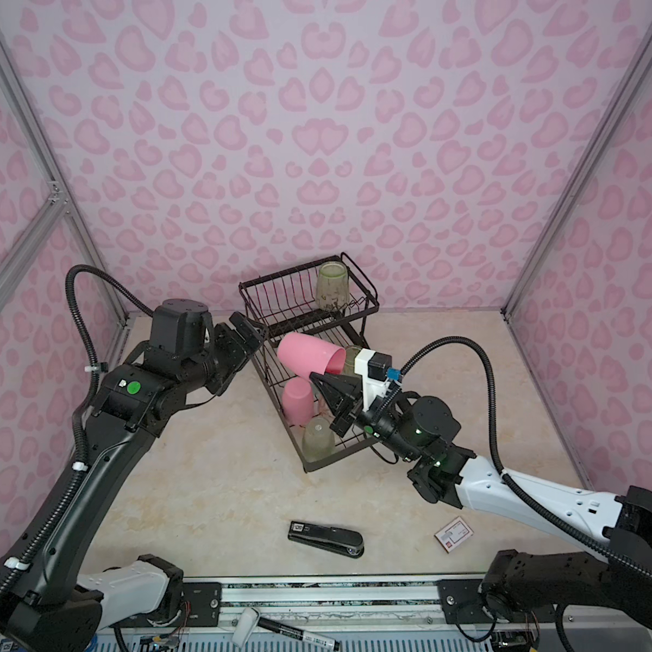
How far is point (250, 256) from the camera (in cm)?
111.1
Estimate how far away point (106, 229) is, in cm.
104.3
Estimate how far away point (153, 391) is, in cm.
45.0
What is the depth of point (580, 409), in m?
0.984
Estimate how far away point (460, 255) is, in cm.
111.7
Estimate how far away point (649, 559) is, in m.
0.411
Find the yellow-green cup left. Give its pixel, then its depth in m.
(332, 277), 0.912 m
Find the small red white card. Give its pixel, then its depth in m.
(456, 532), 0.822 m
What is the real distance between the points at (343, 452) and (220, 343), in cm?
43.0
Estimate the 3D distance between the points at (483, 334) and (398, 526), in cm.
64.7
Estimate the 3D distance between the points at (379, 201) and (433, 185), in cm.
12.9
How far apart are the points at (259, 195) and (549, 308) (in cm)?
82.1
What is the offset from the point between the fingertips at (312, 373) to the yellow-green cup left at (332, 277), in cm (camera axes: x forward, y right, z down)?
23.9, 5.7, -20.0
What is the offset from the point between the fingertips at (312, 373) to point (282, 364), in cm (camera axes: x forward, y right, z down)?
5.4, -5.1, -1.3
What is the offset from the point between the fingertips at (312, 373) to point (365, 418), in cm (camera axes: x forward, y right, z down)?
-5.0, 7.9, 6.6
